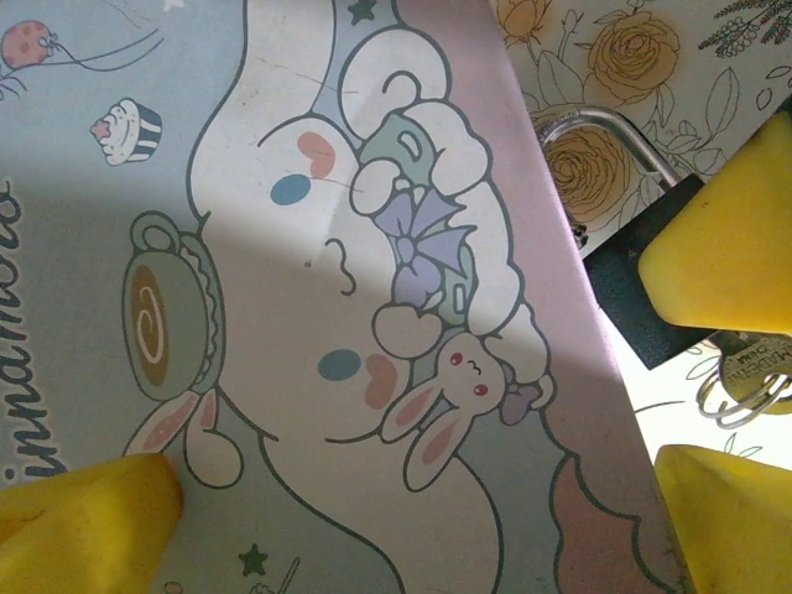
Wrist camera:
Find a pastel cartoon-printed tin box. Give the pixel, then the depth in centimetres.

<309, 285>, 8.6cm

